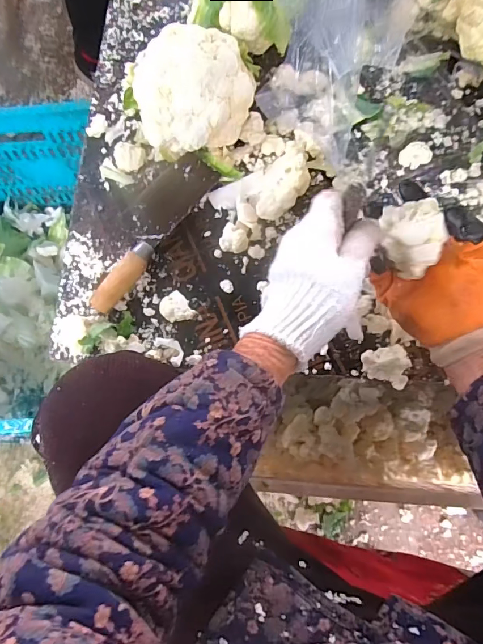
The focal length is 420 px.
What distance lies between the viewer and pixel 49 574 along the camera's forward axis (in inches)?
8.60

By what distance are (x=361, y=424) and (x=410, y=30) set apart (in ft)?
1.792

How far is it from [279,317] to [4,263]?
0.704 metres

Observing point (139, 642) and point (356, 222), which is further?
point (356, 222)

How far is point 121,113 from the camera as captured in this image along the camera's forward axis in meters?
0.563

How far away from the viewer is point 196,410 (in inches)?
10.94

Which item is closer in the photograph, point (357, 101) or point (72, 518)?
point (72, 518)

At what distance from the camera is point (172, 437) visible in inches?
10.44

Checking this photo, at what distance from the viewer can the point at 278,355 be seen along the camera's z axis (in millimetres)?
298

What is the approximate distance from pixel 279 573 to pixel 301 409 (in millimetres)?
310

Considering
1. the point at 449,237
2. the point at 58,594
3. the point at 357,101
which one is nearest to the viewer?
the point at 58,594

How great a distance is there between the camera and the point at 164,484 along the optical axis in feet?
0.835

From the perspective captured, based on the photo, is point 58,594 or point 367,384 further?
point 367,384

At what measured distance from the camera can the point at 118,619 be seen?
21.9 centimetres

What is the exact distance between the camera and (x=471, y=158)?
51.9cm

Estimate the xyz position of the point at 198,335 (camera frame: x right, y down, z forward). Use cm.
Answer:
(-5.0, 1.5, 49.1)

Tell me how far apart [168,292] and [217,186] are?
0.147 meters

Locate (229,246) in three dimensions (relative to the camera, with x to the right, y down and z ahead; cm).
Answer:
(-1.4, -9.0, 50.2)

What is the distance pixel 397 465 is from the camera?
613 millimetres

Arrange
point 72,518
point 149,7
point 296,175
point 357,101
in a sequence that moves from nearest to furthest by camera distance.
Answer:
point 72,518 < point 296,175 < point 357,101 < point 149,7

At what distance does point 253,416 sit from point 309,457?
0.323 meters

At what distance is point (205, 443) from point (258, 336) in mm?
85

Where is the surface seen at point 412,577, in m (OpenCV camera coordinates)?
(0.229, 0.342, 0.566)
